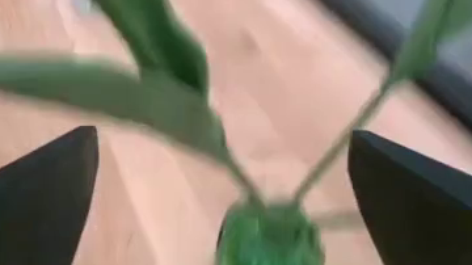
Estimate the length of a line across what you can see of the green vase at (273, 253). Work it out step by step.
Physical size ≈ 6.3 cm
Edge pixels: (216, 253), (323, 253)
Apparent size = 323 - 216 = 107 px
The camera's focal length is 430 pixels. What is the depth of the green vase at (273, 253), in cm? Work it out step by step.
Depth = focal length · physical size / apparent size = 430 · 6.3 / 107 = 25.3 cm
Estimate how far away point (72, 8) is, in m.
0.508
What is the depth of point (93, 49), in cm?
45.6
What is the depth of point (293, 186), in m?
0.340
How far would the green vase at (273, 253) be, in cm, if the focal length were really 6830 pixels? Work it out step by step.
Depth = focal length · physical size / apparent size = 6830 · 6.3 / 107 = 402.1 cm
